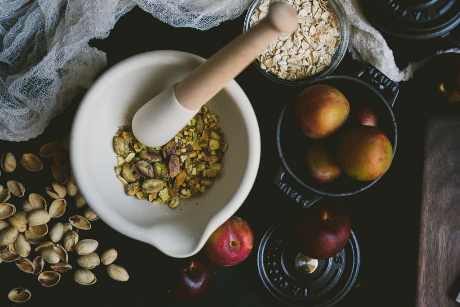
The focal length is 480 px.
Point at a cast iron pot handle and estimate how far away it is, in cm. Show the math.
Location: (379, 82)
Edge pixels: (361, 68), (395, 96)
Size in the image = sqrt((395 - 361)^2 + (96 - 68)^2) = 44 px
Real size: about 3.9 cm
Depth = focal length * real size / size in the image = 480 * 3.9 / 44 = 42.5 cm
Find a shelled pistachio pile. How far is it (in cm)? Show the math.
Location: (171, 161)
Edge pixels: (119, 178), (227, 144)
Size in the image = sqrt((227 - 119)^2 + (178 - 144)^2) = 113 px
Real size: about 9.7 cm
Depth = focal length * real size / size in the image = 480 * 9.7 / 113 = 41.2 cm
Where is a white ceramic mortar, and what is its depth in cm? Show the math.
Location: (101, 153)
Edge pixels: (103, 74), (214, 229)
Size in the image = sqrt((214 - 103)^2 + (229 - 74)^2) = 191 px
Real size: about 15.1 cm
Depth = focal length * real size / size in the image = 480 * 15.1 / 191 = 37.9 cm
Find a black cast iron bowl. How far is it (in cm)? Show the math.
Location: (296, 140)
Edge pixels: (284, 193), (383, 74)
Size in the image = sqrt((383 - 284)^2 + (193 - 74)^2) = 155 px
Real size: about 13.6 cm
Depth = focal length * real size / size in the image = 480 * 13.6 / 155 = 42.1 cm
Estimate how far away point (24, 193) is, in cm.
45.9
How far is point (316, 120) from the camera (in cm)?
39.1
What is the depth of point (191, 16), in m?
0.431
